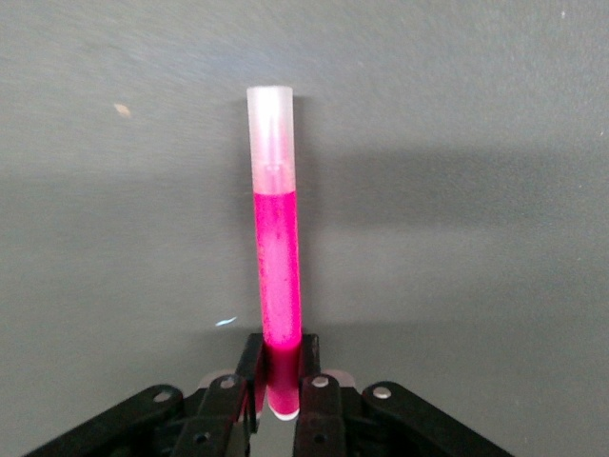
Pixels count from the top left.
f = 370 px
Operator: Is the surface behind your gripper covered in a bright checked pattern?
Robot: No, the surface is plain grey, not checked.
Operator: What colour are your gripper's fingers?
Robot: My gripper's fingers are black.
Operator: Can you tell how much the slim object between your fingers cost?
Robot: No, I can't tell its price from the photo.
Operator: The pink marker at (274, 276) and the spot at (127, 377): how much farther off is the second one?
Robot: 1.5 inches.
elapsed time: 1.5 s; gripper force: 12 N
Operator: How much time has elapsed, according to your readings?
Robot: 1.5 s
